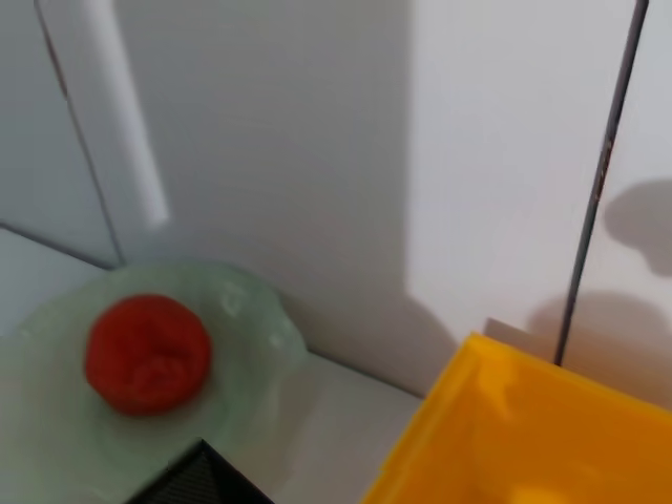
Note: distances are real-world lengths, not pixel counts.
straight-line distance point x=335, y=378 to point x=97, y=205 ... 0.286 meters
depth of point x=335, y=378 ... 0.510 meters
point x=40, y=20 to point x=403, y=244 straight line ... 0.332 meters
